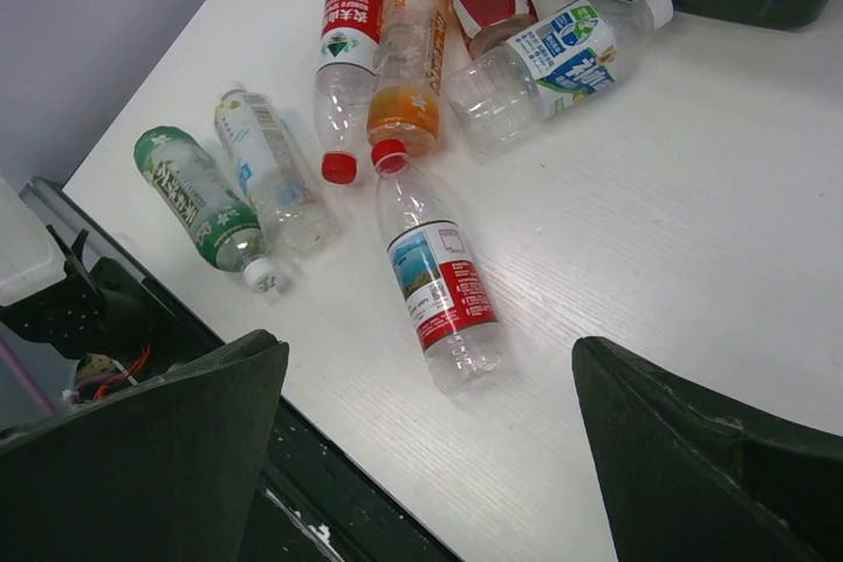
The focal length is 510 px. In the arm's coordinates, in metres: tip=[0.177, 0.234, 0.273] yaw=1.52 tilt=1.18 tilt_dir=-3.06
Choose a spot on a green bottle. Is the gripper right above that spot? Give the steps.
Green bottle: pixel (178, 169)
Where the gripper would land: (533, 394)
Error right in the picture ≈ -0.326 m
Error up in the picture ≈ 0.215 m
Picture right, in the arm's axes = (cos(yaw), sin(yaw)) = (cos(1.52), sin(1.52)) = (0.051, 0.999)
Picture up, in the arm's axes = (-sin(yaw), cos(yaw)) = (-0.999, 0.051)
Move = error right × picture right + error up × picture up = -0.326 × (0.051, 0.999) + 0.215 × (-0.999, 0.051) = (-0.231, -0.315) m
Goal = tip + move = (0.177, 0.234) + (-0.231, -0.315) = (-0.054, -0.081) m
Distance to move = √((-0.231)² + (-0.315)²) = 0.391 m
Lined up (within 0.02 m)? 0.391 ≥ 0.02, so no
